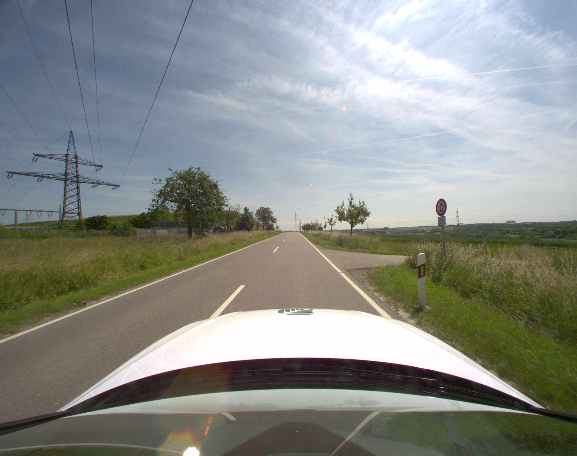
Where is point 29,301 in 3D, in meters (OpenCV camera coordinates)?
(-6.51, 1.82, 5.36)

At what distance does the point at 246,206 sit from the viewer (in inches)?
1572

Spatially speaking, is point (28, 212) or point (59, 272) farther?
point (28, 212)

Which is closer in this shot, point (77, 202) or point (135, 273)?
point (135, 273)

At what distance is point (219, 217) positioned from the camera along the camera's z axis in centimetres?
1993

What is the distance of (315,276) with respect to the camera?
270 inches

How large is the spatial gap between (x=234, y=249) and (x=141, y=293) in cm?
1222

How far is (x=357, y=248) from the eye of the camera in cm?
1597

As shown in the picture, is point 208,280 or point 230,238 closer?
point 208,280

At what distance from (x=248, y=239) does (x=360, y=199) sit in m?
16.2

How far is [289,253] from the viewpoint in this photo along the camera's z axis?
13575 mm

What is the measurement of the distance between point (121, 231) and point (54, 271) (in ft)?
196

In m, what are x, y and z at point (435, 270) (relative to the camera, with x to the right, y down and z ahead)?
(4.48, 1.34, 6.75)

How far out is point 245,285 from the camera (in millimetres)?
6093

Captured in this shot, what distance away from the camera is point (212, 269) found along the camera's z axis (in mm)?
8730

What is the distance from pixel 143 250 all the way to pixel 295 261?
6860mm

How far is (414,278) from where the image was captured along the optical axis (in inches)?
252

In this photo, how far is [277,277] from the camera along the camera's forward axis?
6.79 m

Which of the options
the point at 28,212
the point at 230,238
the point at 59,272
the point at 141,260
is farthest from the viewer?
the point at 28,212

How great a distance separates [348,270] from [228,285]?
14.3 ft

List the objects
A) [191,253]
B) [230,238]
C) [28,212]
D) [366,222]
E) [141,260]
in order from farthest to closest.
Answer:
[28,212]
[230,238]
[366,222]
[191,253]
[141,260]

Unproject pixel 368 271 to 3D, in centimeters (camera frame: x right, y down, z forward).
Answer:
(276, 161, 790)

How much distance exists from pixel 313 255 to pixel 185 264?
663 cm
